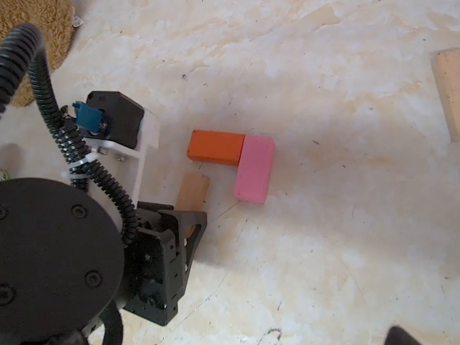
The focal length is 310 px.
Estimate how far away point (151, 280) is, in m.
0.210
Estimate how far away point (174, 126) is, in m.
0.358
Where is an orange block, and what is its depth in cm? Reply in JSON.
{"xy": [213, 146], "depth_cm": 31.5}
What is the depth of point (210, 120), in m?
0.345
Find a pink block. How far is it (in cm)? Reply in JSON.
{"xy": [258, 146], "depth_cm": 29.9}
